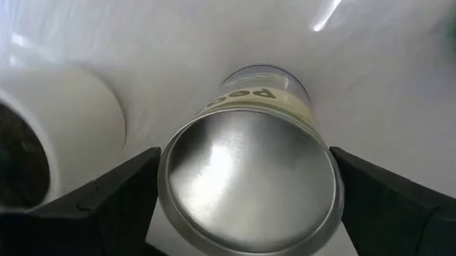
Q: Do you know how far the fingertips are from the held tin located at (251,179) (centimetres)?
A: About 1.3 centimeters
